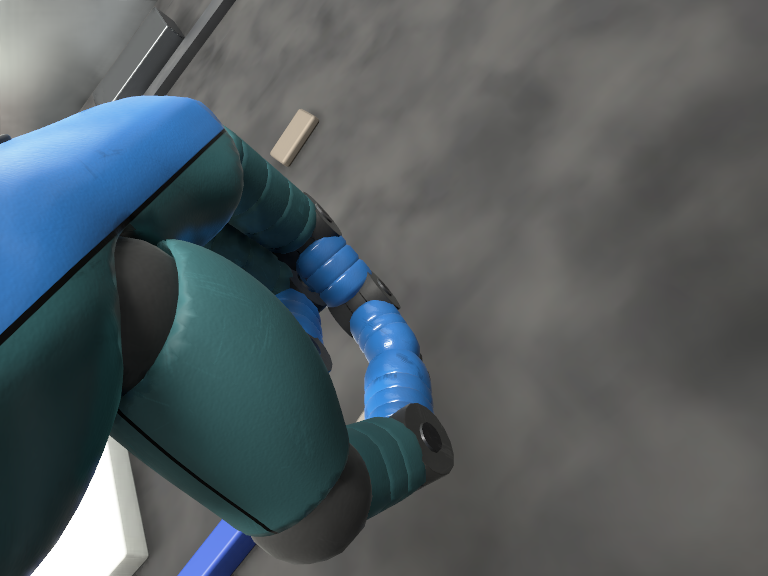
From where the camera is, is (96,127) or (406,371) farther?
(406,371)

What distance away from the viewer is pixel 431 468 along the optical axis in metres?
0.133

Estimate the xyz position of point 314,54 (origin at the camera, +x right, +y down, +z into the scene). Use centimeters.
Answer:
(-4.3, -14.6, 40.7)

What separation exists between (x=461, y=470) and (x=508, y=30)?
0.650 ft

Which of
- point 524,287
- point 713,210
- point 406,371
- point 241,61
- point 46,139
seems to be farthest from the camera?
point 241,61

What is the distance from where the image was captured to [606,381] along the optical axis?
0.207m

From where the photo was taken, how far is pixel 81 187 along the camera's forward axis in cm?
8.2

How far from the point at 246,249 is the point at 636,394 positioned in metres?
0.126

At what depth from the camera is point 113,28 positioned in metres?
0.649

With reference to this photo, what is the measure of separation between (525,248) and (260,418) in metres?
0.176

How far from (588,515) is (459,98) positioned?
0.630ft

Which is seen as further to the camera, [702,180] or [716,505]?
[702,180]

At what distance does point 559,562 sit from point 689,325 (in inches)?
3.20

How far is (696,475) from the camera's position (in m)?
0.180

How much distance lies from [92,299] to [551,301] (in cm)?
18.4

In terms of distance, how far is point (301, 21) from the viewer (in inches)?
17.12

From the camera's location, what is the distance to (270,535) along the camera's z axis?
102 millimetres

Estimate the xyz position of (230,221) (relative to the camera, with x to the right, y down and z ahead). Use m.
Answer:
(-0.035, -0.015, 0.150)

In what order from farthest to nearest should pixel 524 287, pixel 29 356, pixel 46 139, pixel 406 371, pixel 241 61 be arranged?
pixel 241 61
pixel 524 287
pixel 406 371
pixel 46 139
pixel 29 356

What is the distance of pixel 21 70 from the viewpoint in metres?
0.636

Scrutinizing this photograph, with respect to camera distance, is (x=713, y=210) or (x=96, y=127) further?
(x=713, y=210)

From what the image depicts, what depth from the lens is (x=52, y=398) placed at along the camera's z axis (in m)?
0.065

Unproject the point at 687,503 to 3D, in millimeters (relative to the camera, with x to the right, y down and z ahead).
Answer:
(83, 59, 179)
